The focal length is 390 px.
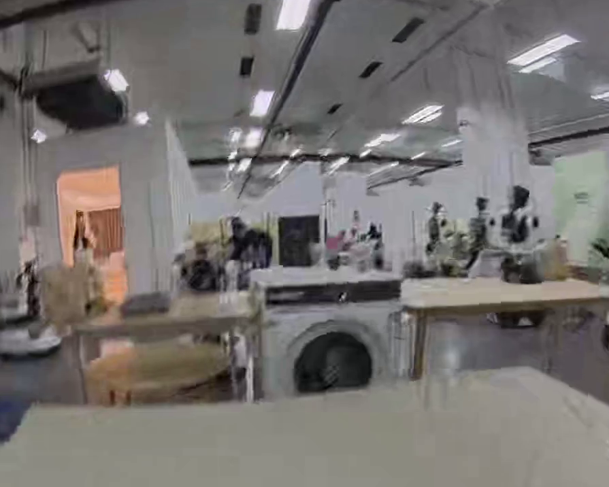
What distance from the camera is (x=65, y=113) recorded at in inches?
190.03

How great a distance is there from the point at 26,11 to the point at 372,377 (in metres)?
4.549

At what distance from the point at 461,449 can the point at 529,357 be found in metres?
2.948

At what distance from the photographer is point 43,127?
5.442m

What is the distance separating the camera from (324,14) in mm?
4270

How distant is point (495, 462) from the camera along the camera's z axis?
0.681 m

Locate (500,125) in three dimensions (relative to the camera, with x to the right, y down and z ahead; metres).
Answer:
(3.519, -2.168, 6.353)

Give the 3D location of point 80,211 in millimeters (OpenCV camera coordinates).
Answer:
(-3655, -677, 5738)

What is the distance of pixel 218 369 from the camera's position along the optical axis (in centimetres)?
168.1

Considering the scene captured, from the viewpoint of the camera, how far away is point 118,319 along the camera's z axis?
145.5 cm

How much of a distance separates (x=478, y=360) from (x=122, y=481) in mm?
3182

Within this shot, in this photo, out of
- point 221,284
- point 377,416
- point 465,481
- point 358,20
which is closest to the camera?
point 465,481

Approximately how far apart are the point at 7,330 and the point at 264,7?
6608 millimetres

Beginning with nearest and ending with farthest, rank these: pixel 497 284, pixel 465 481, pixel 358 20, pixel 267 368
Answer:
pixel 465 481 < pixel 267 368 < pixel 497 284 < pixel 358 20

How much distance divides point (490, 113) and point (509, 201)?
1.512 meters

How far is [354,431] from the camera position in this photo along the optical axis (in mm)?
854

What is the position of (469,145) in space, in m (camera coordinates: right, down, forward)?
(2.999, -1.815, 6.678)

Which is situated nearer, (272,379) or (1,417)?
(1,417)

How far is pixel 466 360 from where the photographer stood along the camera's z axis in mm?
3152

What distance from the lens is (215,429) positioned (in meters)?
0.845

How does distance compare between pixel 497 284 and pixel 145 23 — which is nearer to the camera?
pixel 497 284

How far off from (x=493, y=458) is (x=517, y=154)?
6.937 metres

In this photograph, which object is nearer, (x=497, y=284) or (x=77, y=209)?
(x=497, y=284)
